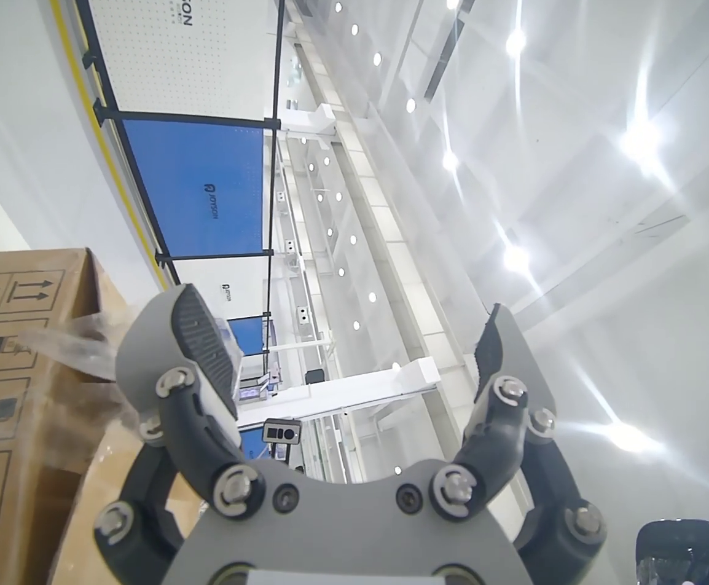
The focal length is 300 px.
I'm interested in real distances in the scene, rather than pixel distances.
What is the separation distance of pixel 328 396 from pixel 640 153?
736.3cm

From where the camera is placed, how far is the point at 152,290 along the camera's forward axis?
2566 millimetres

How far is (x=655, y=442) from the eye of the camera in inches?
163.66

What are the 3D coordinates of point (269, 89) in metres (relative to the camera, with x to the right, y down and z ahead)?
(-0.561, -1.337, 1.871)

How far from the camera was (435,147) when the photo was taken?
8.248 meters

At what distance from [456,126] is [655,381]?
6.780 m

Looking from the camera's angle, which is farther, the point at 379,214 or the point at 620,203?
the point at 379,214

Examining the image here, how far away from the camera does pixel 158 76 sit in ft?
5.356

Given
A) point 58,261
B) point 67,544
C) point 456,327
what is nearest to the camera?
point 67,544

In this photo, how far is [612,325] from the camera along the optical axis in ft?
15.665

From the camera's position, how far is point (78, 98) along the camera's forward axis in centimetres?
145.8

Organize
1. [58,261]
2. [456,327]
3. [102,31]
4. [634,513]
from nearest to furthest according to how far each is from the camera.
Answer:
[58,261]
[102,31]
[634,513]
[456,327]

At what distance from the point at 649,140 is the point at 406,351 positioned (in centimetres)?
657.4

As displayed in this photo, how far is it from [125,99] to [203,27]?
658mm

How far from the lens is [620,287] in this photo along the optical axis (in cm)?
463.9

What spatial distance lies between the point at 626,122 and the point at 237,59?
5766 mm

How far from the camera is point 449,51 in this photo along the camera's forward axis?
7.023 meters

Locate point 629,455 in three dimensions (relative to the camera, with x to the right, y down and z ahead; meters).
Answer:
(4.492, 2.666, 4.476)

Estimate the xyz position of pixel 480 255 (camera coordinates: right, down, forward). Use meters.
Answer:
(3.106, -0.904, 7.290)

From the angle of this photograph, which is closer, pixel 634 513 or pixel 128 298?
pixel 128 298

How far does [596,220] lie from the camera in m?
4.939

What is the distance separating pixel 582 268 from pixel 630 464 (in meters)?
3.382

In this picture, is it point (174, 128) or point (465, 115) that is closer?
point (174, 128)
